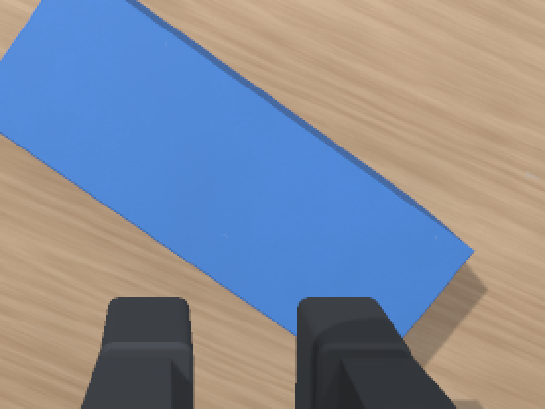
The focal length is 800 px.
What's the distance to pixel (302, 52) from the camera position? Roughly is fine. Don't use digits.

twenty-seven centimetres

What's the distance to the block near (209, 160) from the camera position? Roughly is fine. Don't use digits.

twenty-one centimetres

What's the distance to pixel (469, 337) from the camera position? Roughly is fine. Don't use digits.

thirty centimetres

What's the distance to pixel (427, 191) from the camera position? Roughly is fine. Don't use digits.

twenty-nine centimetres

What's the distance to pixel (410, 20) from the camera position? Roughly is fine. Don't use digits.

twenty-seven centimetres

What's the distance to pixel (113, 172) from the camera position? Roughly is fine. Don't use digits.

twenty-one centimetres

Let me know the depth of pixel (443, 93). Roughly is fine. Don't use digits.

twenty-eight centimetres

